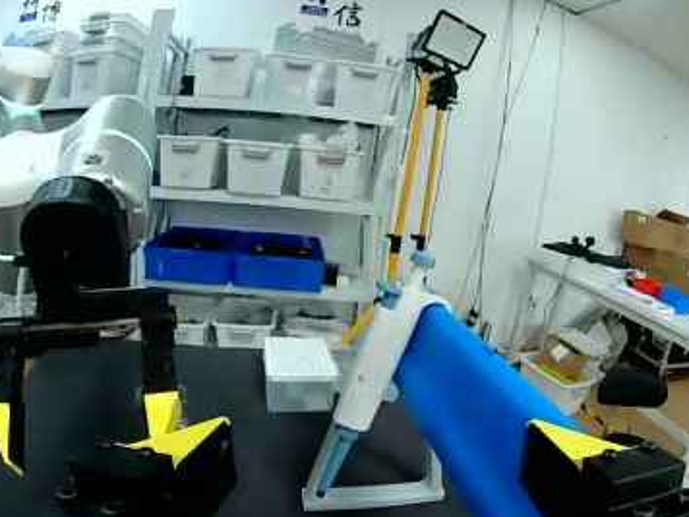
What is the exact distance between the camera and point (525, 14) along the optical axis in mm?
2273

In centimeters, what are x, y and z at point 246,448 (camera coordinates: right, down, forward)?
(-13.2, 24.3, 47.9)

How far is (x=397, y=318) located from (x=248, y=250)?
6.224ft

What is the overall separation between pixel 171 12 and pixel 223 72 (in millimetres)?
429

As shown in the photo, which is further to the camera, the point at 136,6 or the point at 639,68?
the point at 639,68

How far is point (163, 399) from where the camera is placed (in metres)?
0.200

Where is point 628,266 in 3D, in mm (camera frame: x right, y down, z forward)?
(1575, 22, 1884)

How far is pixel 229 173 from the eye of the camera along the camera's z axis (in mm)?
1687

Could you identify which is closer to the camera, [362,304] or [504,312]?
[362,304]

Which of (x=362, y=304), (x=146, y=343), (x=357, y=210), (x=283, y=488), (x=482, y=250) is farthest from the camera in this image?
(x=482, y=250)

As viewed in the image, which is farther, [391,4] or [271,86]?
[391,4]

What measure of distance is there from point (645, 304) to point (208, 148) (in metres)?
2.053

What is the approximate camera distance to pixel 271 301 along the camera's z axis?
2332 mm

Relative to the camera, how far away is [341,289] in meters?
1.943

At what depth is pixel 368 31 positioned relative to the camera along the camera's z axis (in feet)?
7.137

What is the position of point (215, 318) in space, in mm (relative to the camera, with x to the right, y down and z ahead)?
(-675, 304, 2043)

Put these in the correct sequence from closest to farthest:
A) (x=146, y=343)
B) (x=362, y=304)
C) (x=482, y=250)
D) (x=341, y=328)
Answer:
(x=146, y=343) → (x=341, y=328) → (x=362, y=304) → (x=482, y=250)

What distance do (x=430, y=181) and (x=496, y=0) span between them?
4.899ft

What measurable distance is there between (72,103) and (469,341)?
2.046m

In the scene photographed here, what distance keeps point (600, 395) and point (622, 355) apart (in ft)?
6.556

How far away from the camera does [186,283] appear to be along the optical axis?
1.783 metres

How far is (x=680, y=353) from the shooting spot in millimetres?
2301

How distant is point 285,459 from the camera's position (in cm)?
46.7
